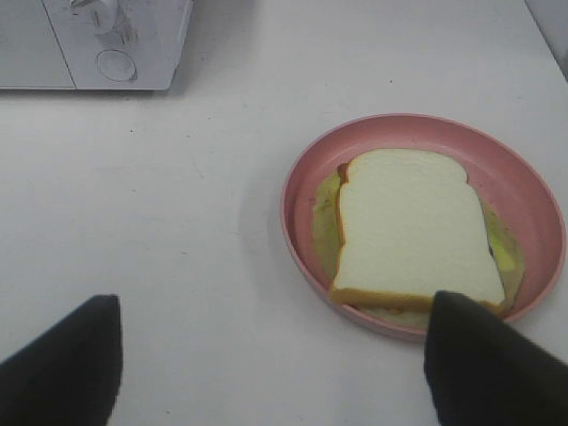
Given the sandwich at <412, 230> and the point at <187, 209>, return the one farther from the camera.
The point at <187, 209>, it's more distant.

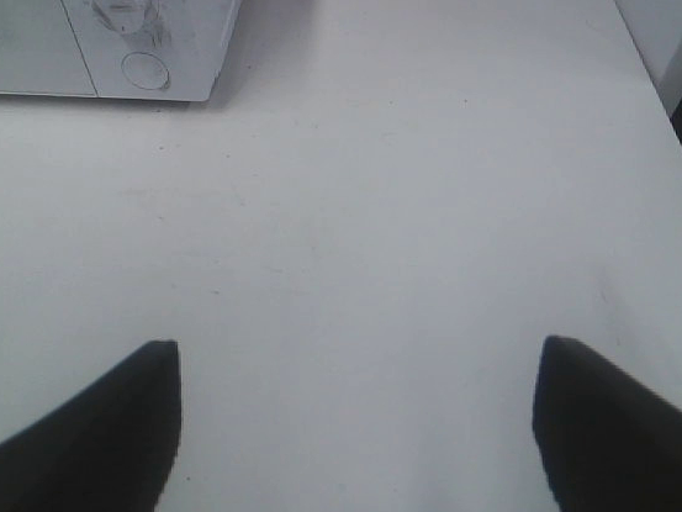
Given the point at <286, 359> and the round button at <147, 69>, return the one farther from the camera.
The round button at <147, 69>, it's more distant.

